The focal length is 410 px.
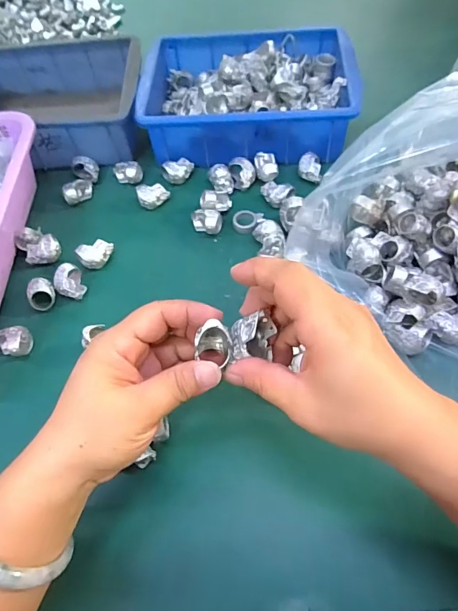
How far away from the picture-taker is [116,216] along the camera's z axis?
0.47 metres

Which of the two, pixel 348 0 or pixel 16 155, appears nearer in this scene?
pixel 16 155

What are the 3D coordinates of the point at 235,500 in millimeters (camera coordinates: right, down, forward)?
(5, 148, 313)

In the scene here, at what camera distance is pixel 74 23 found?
63.3cm

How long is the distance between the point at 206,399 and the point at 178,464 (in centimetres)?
5.4

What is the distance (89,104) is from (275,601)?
0.64 meters

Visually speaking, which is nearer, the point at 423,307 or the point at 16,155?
the point at 423,307

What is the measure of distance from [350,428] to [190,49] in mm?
521

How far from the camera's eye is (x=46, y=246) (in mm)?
425

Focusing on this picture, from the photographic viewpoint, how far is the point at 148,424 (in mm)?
226

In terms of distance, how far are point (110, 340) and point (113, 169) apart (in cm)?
32.6

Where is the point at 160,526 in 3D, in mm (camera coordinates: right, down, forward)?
(-51, 163, 304)

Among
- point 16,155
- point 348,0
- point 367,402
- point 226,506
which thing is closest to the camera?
point 367,402

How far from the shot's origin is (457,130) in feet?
1.18

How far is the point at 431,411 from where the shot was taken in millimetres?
209

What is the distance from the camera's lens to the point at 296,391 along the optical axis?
0.724 ft

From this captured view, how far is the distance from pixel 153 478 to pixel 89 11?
70.7cm

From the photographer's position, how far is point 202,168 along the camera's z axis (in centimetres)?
49.3

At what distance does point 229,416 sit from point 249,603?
125 millimetres

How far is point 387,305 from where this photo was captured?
0.36 m

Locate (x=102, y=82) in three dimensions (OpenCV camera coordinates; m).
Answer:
(-0.175, -0.306, 0.566)

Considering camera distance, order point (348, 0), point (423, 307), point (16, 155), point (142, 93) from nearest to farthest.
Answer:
1. point (423, 307)
2. point (16, 155)
3. point (142, 93)
4. point (348, 0)

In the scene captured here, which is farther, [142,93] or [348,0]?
[348,0]
